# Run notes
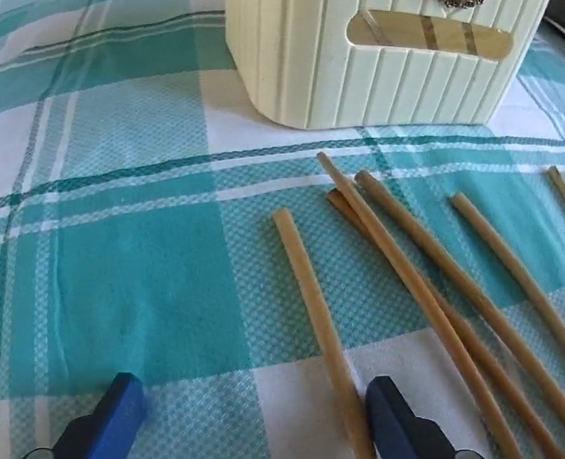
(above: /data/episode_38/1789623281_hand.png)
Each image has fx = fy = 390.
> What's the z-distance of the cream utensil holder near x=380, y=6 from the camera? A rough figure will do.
Measured from the camera, the cream utensil holder near x=380, y=6 is 0.14 m away.
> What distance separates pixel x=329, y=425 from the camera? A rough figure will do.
The estimated depth of pixel x=329, y=425 from the camera is 0.11 m.
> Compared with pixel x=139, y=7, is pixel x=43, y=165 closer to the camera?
Yes.
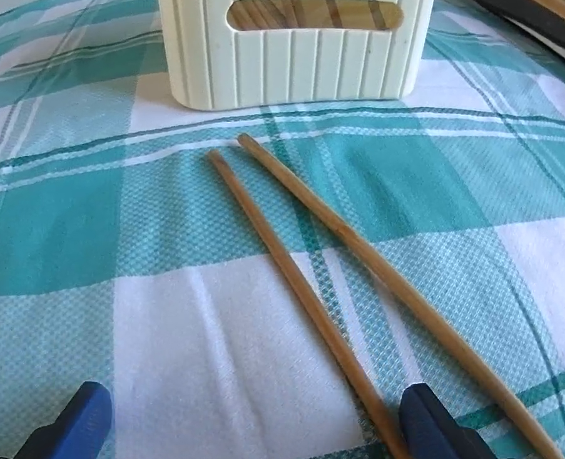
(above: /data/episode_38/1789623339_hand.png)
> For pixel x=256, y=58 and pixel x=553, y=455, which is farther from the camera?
Out of pixel x=256, y=58 and pixel x=553, y=455, the one further from the camera is pixel x=256, y=58.
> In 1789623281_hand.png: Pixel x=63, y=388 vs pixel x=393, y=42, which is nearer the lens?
Of pixel x=63, y=388 and pixel x=393, y=42, the lower depth value goes to pixel x=63, y=388.
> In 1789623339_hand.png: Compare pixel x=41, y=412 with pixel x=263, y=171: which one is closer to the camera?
Looking at pixel x=41, y=412 and pixel x=263, y=171, the camera sits closer to pixel x=41, y=412.
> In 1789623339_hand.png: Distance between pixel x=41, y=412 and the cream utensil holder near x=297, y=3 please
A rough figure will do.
The segment joining pixel x=41, y=412 and the cream utensil holder near x=297, y=3 has a length of 0.21 m.
